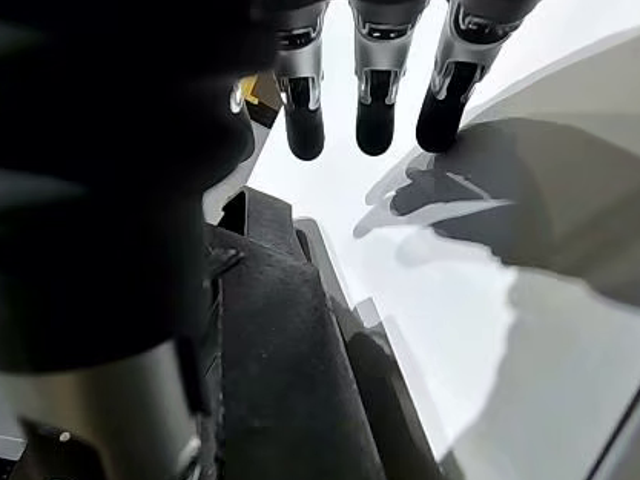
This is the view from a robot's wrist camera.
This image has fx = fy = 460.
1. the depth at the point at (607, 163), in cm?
10.9 cm
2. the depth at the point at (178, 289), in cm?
6.5 cm
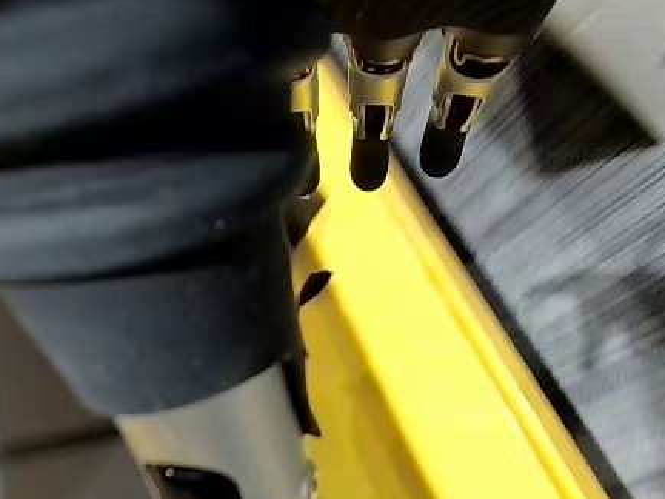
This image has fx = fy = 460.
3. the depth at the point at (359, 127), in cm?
14.7 cm
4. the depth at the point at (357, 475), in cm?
51.3 cm
